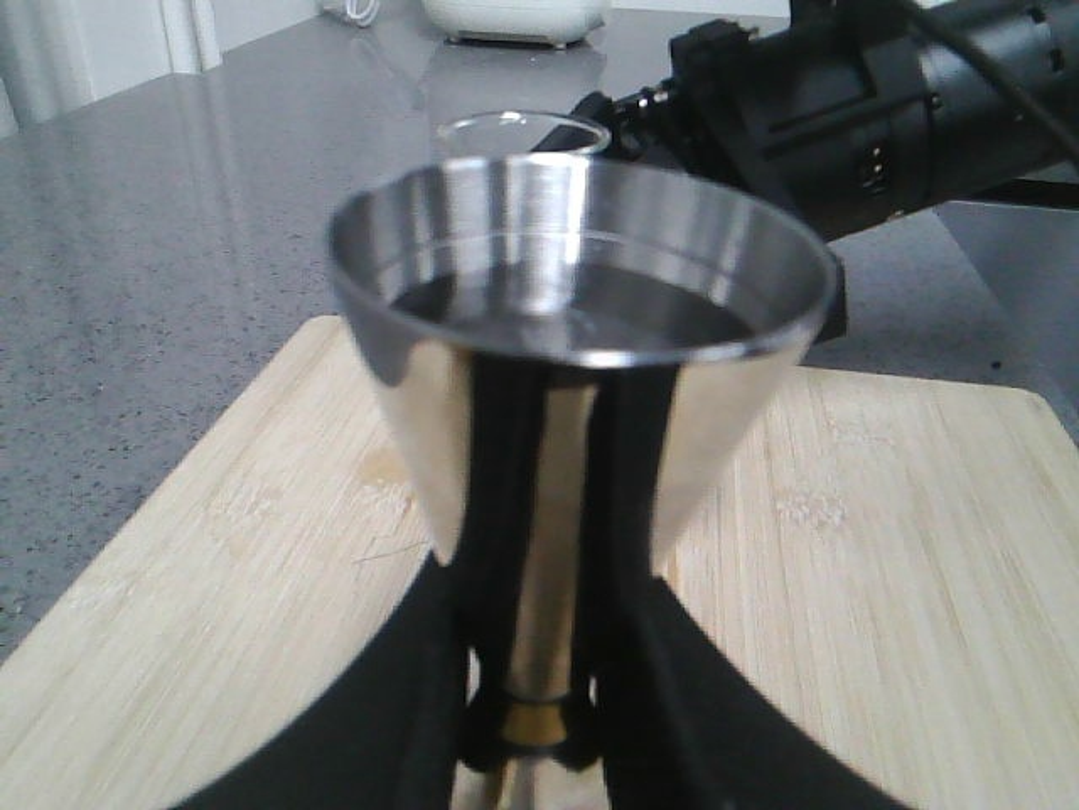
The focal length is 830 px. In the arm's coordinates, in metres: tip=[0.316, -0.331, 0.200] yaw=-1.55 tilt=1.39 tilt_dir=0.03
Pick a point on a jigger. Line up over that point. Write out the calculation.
Jigger: pixel (579, 324)
Going straight down, the gripper lands: below the picture
Offset right in the picture ≈ 0.005 m
Offset up in the picture ≈ 0.007 m
Picture right, in the arm's axes = (cos(yaw), sin(yaw)) = (cos(-1.55), sin(-1.55)) = (0.021, -1.000)
Picture up, in the arm's axes = (-sin(yaw), cos(yaw)) = (1.000, 0.021)
Move = offset right × picture right + offset up × picture up = 0.005 × (0.021, -1.000) + 0.007 × (1.000, 0.021) = (0.007, -0.005) m
Target = tip + move = (0.316, -0.331) + (0.007, -0.005) = (0.323, -0.336) m
Distance to move = √(0.007² + (-0.005)²) = 0.009 m
Lined up before the move (within 0.02 m)? 0.009 < 0.02, so yes
